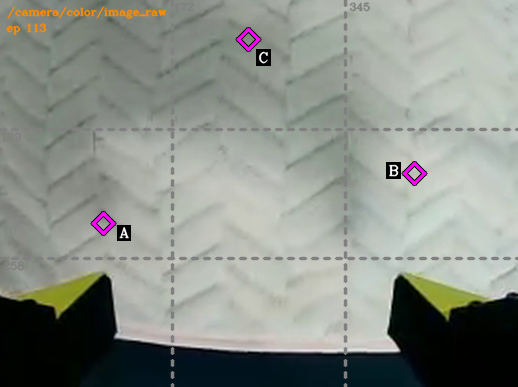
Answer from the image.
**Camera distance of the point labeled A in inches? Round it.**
Around 6 inches

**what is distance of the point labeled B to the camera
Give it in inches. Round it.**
Around 6 inches

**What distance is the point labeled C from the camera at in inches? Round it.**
Around 6 inches

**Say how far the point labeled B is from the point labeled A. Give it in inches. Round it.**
Around 5 inches

